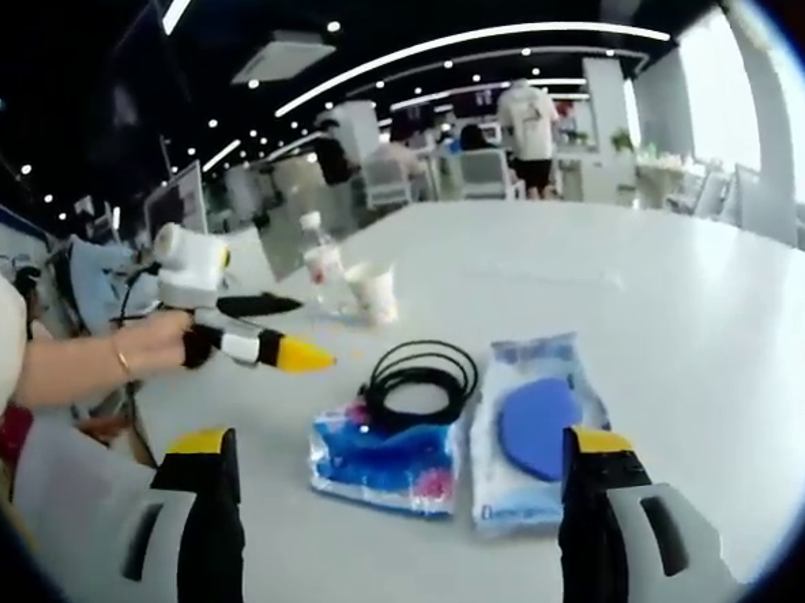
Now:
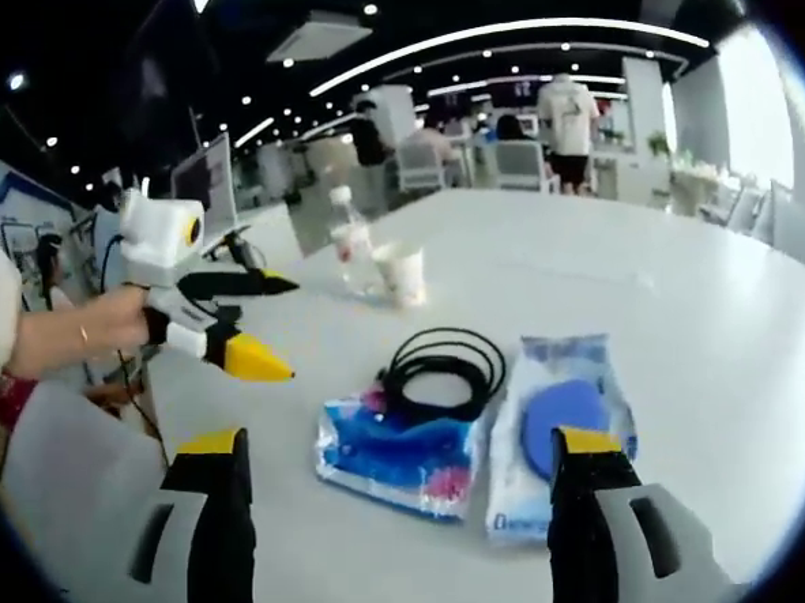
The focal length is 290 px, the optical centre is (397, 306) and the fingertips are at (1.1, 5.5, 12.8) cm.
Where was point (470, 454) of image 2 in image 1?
[451, 454]
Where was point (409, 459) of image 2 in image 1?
[395, 464]
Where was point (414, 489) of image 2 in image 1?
[404, 491]
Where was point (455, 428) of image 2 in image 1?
[434, 432]
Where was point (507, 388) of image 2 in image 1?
[481, 392]
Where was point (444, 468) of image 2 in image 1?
[430, 470]
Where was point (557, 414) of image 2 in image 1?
[531, 412]
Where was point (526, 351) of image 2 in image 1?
[496, 356]
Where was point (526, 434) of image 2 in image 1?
[503, 432]
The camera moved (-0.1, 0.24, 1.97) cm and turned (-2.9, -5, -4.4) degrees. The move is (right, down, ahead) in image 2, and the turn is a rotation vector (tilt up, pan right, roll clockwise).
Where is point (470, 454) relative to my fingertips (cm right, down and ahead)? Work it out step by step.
Match in image 1: (451, 454)
Lens distortion: noticeable, but triangulation still works here
With the camera's turn undone = (451, 454) rotated by (2.9, 5, 4.4) degrees = (465, 443)
Disparity in y = 443 - 454 = -11 px
Pixels from centre = 443 - 306 = 137 px
Depth = (focal length · move down - pixels from centre · move ahead) / disparity = (290 · 0.24 - 137 · 1.97) / (-11) = (69.6 - 269.89) / (-11) = -200.29 / (-11) = 18.2 cm
Right of the camera ≈ 5.2 cm
Down from the camera ≈ 10.5 cm
Offset = (right, down, depth) - fingertips = (5.2, 10.5, 18.2) - (1.1, 5.5, 12.8) = (4.1, 5.0, 5.4) cm
Would closing now pinch that exact spot? no
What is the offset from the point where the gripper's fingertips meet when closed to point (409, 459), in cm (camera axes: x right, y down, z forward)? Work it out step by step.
Match in image 1: (395, 464)
Lens distortion: too large to triangulate
Estimated depth ≈ 20.4 cm
Right of the camera ≈ 0.9 cm
Down from the camera ≈ 12.0 cm
Offset = (right, down, depth) - fingertips = (0.9, 12.0, 20.4) - (1.1, 5.5, 12.8) = (-0.2, 6.5, 7.6) cm
Would closing now pinch that exact spot? no
